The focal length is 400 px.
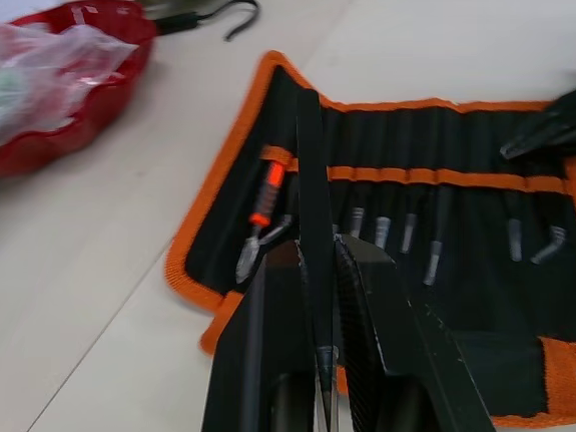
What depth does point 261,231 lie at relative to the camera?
8.92 inches

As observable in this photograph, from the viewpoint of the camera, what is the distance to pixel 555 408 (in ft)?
0.487

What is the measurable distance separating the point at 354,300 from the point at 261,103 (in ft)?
0.745

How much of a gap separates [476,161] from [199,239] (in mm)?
166

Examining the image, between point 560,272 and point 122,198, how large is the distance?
253 mm

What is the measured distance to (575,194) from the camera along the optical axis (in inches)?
8.26

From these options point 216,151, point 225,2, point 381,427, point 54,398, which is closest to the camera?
point 381,427

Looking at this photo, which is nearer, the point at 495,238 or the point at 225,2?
the point at 495,238

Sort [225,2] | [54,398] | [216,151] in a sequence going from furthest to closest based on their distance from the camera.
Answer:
[225,2]
[216,151]
[54,398]

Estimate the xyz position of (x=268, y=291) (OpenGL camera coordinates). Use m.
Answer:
(-0.003, -0.013, -0.070)

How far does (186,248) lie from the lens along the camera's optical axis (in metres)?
0.220

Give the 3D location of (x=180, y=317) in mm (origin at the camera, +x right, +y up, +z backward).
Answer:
(-53, -50, -196)

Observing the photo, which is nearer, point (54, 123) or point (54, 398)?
point (54, 398)

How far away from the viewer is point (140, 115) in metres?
0.317

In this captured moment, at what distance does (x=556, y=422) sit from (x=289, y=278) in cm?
13.9

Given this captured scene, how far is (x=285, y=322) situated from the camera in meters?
0.064

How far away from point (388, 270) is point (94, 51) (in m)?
0.312

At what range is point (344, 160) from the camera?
253 mm

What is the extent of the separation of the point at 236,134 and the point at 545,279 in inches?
7.66

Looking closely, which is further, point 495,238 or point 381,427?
point 495,238

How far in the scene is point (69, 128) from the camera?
0.278 meters

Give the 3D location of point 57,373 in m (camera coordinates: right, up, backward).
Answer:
(-0.115, -0.079, -0.196)

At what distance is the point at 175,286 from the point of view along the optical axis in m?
0.208
